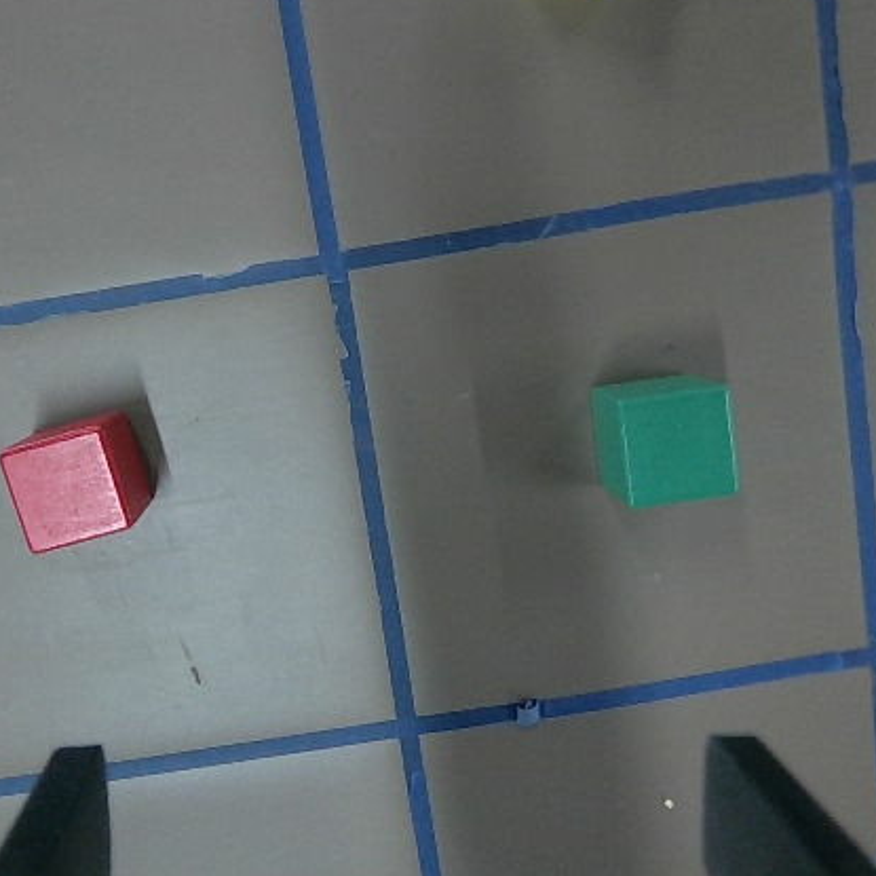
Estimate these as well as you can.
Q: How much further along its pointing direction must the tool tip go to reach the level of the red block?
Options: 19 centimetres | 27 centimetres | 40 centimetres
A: 27 centimetres
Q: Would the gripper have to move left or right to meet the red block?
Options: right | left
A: left
